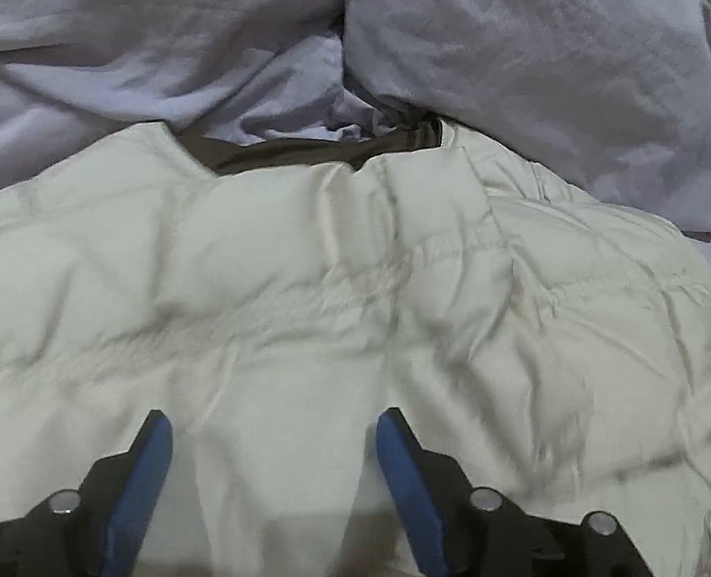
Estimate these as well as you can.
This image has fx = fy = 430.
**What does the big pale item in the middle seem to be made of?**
It seems to be made of a smooth, slightly shiny quilted fabric with padding inside.

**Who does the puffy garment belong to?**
Can't tell from the photo.

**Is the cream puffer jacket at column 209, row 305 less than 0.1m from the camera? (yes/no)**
no

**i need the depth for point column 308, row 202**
0.158m

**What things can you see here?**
A cream padded garment, greyish-lavender bedding, dark brown fabric, and two gripper fingers.

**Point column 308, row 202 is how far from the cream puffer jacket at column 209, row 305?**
0.054m

